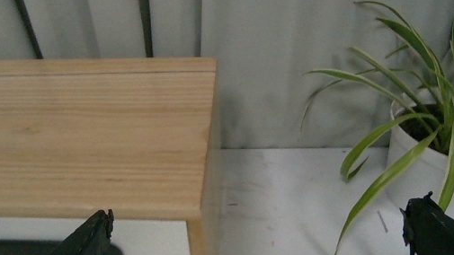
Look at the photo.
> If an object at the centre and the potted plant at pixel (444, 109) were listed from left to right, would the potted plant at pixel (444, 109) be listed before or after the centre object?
After.
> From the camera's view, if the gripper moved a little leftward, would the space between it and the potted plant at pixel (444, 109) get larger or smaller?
Larger.
